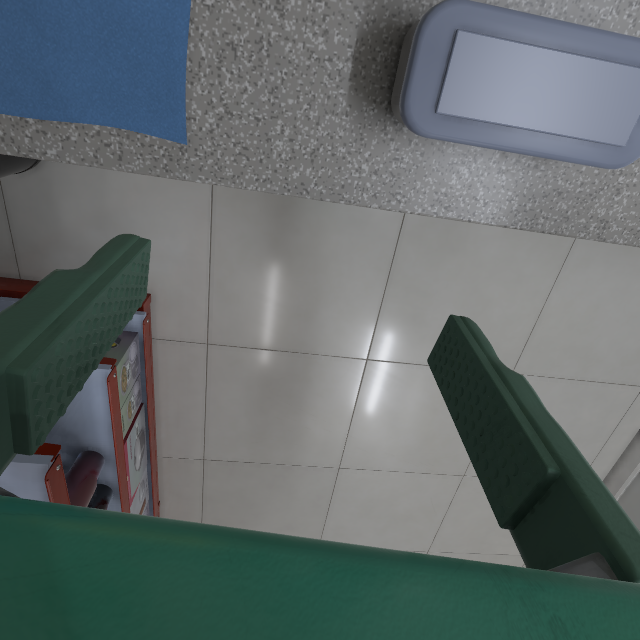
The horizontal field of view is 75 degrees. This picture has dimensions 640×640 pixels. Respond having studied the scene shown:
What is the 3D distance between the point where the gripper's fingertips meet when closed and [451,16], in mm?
242

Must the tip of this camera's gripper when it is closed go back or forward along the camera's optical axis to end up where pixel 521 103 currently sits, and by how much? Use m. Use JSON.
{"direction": "forward", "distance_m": 0.144}

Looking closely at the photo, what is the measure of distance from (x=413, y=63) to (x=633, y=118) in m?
0.17

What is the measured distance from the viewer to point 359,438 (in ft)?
5.88

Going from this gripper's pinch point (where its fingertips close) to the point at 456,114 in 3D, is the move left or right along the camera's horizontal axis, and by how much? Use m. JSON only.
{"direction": "right", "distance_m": 0.102}

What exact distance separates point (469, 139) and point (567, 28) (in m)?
0.09

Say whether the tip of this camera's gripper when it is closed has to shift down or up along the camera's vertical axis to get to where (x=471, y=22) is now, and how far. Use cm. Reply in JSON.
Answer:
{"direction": "up", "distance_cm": 18.8}

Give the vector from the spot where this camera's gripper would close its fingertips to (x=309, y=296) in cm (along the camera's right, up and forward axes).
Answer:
(-3.0, 7.7, 129.5)

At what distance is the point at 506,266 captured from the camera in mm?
1431

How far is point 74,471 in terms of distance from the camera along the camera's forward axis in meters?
1.10

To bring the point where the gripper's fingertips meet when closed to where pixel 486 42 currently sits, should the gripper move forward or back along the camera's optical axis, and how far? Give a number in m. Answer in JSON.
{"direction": "forward", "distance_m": 0.125}

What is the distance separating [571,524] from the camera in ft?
0.28

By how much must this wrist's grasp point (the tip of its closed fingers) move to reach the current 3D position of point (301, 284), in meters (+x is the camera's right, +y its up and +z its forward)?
(-0.057, 0.117, 1.271)

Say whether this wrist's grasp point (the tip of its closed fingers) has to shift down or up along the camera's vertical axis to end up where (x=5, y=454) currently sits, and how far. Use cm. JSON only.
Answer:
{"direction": "down", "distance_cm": 3.0}

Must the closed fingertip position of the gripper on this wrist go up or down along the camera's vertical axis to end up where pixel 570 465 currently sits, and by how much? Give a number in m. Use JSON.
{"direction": "down", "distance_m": 0.037}

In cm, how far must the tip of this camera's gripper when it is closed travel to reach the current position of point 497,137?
24.5

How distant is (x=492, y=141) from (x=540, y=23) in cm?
7.3

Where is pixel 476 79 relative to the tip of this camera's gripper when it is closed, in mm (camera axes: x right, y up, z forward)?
(113, 159, 135)

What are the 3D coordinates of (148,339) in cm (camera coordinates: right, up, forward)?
(-57.0, -6.5, 137.2)

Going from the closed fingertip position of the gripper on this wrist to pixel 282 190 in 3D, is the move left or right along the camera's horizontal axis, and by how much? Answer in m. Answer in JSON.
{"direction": "left", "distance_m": 0.028}
